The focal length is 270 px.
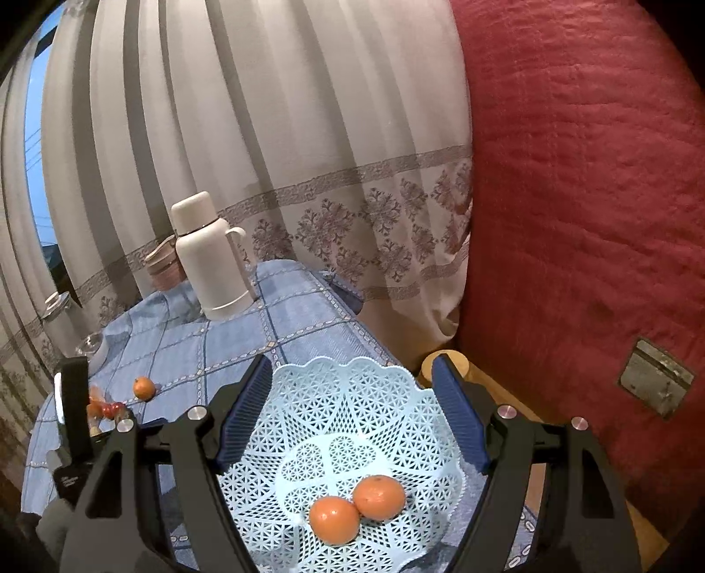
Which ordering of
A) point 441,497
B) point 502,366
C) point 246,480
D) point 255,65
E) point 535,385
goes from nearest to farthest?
1. point 441,497
2. point 246,480
3. point 255,65
4. point 535,385
5. point 502,366

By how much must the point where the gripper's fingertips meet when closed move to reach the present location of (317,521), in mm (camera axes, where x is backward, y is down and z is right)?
(-10, 129, -24)

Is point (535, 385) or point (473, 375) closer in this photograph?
point (535, 385)

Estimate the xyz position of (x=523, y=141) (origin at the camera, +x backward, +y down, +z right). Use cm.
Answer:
(-64.9, -48.1, 56.9)

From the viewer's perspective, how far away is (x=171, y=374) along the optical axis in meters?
0.367

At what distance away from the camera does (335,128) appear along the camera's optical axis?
26.58 inches

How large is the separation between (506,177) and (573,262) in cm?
37.1

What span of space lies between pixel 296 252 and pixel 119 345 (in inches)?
22.35

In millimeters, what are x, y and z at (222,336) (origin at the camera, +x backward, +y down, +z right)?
(-435, 84, -222)

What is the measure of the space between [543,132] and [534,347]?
0.721 m

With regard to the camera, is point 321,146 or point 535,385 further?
point 535,385

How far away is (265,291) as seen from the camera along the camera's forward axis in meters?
0.567

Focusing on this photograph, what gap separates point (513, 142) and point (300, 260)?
0.810 m

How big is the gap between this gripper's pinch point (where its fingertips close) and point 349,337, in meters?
0.252

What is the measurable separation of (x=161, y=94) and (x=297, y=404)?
781 millimetres

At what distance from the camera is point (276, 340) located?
0.400 meters

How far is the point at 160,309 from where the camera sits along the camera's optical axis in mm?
573

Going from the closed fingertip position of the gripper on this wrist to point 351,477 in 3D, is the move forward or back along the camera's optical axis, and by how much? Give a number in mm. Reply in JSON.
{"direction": "forward", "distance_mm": 67}

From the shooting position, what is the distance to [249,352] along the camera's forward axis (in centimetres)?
38.9

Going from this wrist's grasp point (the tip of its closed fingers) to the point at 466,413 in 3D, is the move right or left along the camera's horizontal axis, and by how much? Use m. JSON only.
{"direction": "right", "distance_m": 0.038}

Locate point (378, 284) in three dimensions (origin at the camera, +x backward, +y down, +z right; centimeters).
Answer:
(-91.6, -1.7, 9.9)

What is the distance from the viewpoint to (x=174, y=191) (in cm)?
54.9

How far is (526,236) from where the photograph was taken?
2.441 ft

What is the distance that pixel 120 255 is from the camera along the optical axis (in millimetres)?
565

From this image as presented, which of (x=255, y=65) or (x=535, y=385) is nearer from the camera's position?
(x=255, y=65)

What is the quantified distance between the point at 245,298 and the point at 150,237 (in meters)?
0.364

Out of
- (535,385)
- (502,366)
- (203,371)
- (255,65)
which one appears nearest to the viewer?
(203,371)
